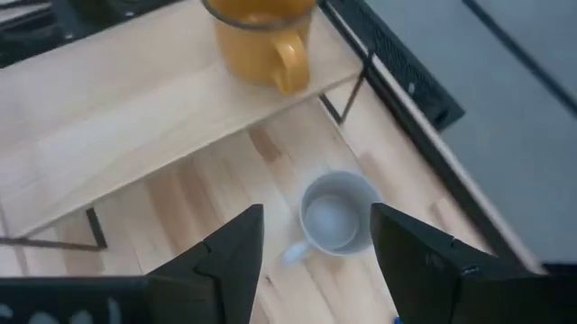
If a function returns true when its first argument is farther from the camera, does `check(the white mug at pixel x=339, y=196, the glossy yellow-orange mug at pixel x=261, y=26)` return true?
Yes
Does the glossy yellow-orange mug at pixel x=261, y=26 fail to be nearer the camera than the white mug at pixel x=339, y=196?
No
